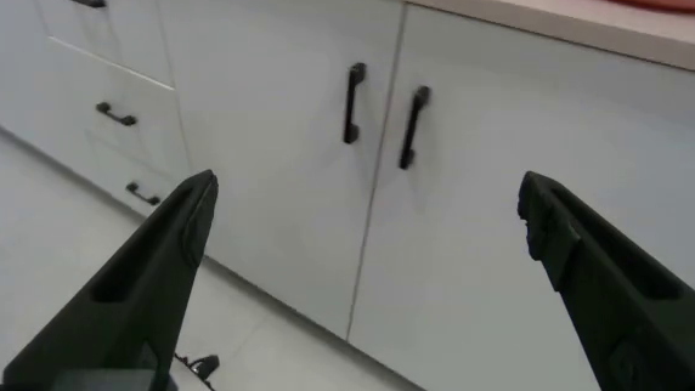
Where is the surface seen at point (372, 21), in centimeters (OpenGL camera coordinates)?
(2.5, 18.2, -41.2)

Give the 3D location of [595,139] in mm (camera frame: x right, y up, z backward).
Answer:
(225, 51, -361)

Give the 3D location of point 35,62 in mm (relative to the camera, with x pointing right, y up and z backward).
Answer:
(-712, 304, -885)

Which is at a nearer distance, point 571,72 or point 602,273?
point 602,273

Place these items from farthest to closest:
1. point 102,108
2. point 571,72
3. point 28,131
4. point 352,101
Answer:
1. point 28,131
2. point 102,108
3. point 352,101
4. point 571,72

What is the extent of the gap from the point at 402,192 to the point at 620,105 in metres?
0.256

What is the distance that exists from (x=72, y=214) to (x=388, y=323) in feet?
3.215

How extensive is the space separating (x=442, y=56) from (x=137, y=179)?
81.8 cm

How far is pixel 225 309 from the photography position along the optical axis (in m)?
0.957

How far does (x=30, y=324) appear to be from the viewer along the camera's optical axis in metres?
0.900

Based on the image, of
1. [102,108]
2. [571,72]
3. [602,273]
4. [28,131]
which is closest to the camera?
[602,273]

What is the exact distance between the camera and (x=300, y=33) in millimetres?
468

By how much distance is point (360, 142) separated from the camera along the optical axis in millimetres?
513

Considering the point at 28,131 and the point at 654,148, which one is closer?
the point at 654,148

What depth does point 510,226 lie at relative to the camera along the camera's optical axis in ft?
1.513

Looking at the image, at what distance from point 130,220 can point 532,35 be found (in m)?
1.123

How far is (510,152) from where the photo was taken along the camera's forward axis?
0.412 meters

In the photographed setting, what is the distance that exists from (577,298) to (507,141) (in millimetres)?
341

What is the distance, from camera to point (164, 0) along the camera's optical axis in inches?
22.00

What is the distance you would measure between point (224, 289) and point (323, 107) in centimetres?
65.8

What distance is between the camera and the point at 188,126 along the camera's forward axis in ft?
2.301

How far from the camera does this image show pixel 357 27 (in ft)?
1.394
